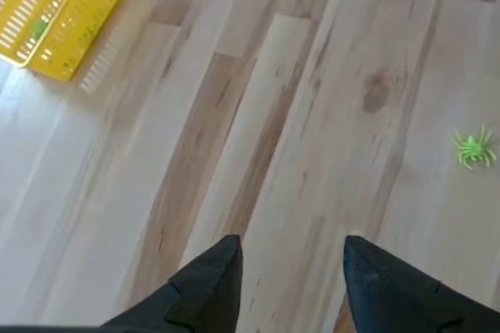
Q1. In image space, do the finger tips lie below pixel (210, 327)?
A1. no

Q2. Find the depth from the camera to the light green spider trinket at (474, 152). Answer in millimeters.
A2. 274 mm

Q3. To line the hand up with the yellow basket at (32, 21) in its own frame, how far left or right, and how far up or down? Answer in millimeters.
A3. left: 259 mm; up: 91 mm

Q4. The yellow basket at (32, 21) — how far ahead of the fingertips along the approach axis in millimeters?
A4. 336 mm

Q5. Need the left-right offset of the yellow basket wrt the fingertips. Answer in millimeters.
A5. left: 259 mm

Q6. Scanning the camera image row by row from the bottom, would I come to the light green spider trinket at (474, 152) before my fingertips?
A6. no

